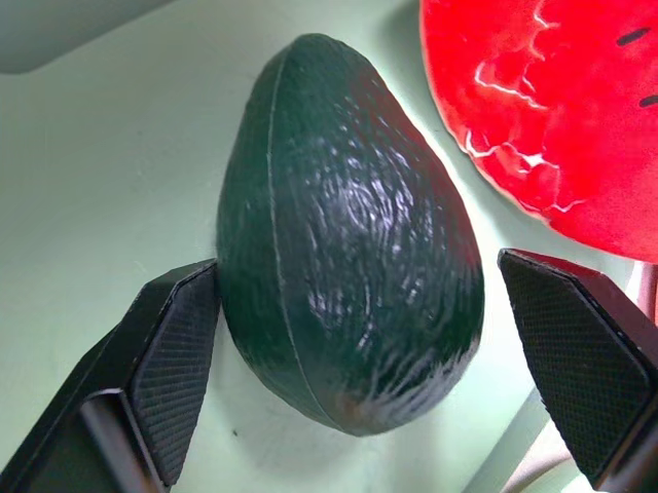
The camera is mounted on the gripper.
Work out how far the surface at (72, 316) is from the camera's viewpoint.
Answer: 9.5 cm
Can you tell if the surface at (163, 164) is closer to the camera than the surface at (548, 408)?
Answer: No
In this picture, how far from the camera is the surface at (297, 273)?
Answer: 6.8 cm
